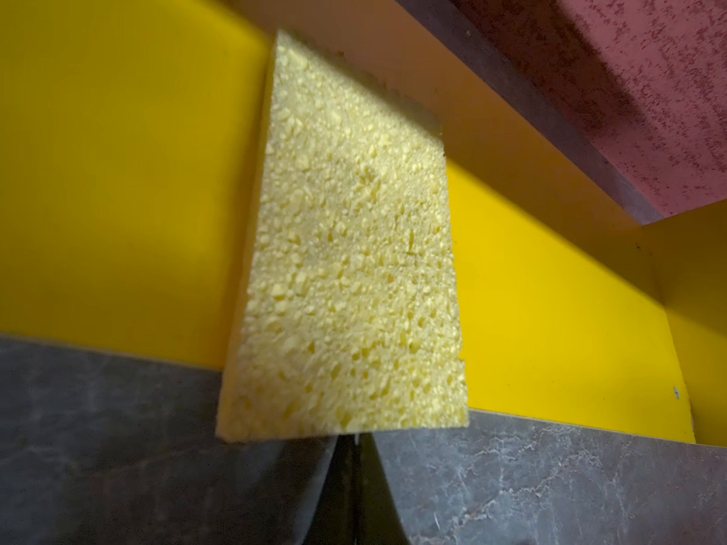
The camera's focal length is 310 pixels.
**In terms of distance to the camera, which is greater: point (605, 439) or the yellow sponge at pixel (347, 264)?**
point (605, 439)

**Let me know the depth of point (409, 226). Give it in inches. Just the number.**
4.3

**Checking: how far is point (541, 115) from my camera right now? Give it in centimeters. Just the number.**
29.4

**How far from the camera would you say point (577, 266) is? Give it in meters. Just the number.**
0.219

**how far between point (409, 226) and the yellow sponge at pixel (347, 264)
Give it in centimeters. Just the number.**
3.1

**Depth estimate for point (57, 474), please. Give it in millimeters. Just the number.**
67

